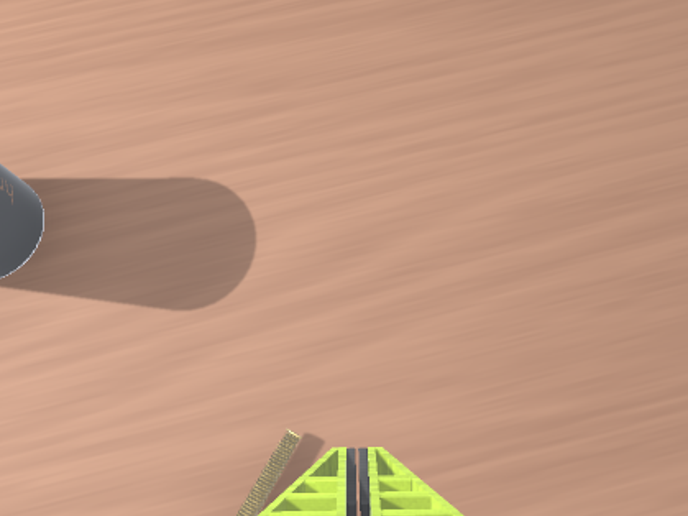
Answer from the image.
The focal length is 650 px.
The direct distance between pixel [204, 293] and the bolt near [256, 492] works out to 3.5 inches.
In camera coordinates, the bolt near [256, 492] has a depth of 10.3 inches.
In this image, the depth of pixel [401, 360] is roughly 11.3 inches.
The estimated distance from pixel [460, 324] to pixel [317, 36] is 6.4 inches.
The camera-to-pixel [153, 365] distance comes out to 11.4 inches.
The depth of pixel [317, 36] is 13.1 inches.
